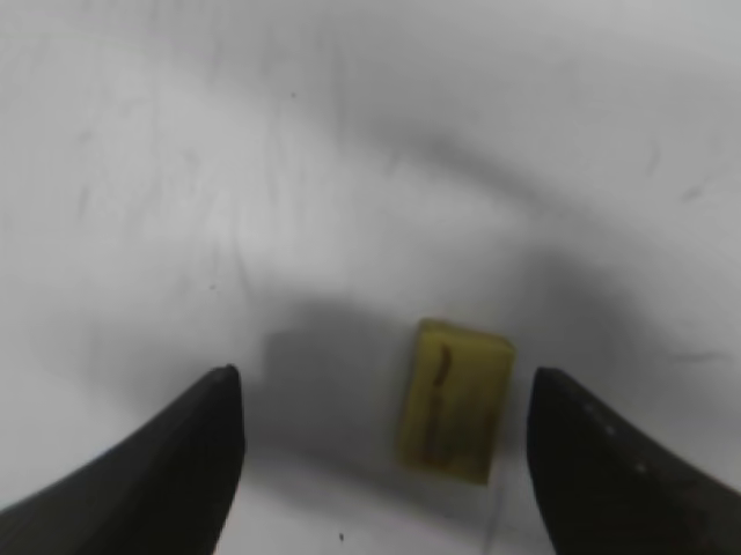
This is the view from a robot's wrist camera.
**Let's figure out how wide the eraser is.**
22 mm.

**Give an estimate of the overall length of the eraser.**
33 mm.

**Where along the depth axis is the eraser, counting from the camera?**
129 mm.

